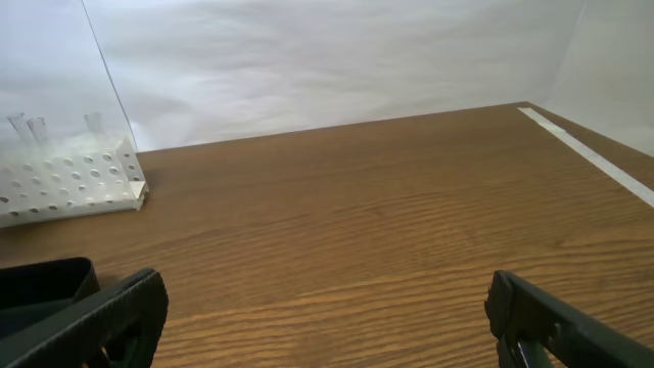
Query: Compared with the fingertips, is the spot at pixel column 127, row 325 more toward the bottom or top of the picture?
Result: bottom
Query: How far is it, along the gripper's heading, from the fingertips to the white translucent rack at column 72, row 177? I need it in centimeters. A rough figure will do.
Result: around 26 centimetres
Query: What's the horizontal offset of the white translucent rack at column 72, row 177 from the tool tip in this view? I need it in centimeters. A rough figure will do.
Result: 33 centimetres to the left
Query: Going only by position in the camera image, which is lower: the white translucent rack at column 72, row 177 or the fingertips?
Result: the fingertips
